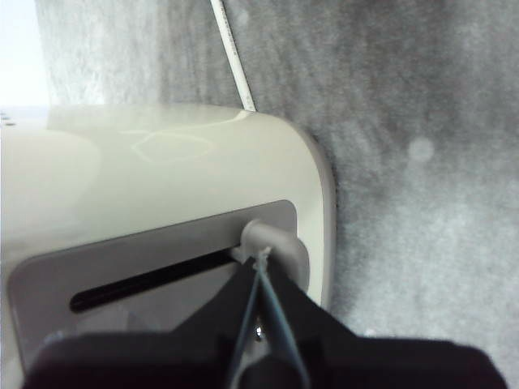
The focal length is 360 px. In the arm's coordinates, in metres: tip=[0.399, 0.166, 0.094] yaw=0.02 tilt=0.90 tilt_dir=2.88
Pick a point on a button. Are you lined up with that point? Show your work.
Button: pixel (275, 247)
Spot straight below the gripper: (306, 269)
Error right in the picture: about -0.008 m
Error up in the picture: about 0.008 m
Picture right, in the arm's axes = (cos(yaw), sin(yaw)) = (cos(0.02), sin(0.02)) = (1.000, 0.020)
Picture up, in the arm's axes = (-sin(yaw), cos(yaw)) = (-0.020, 1.000)
Move = error right * picture right + error up * picture up = -0.008 * (1.000, 0.020) + 0.008 * (-0.020, 1.000) = (-0.008, 0.008) m
Goal = tip + move = (0.399, 0.166) + (-0.008, 0.008) = (0.391, 0.174) m
Distance to move = sqrt((-0.008)^2 + 0.008^2) = 0.011 m
Lined up (within 0.02 m)? 0.011 < 0.02, so yes
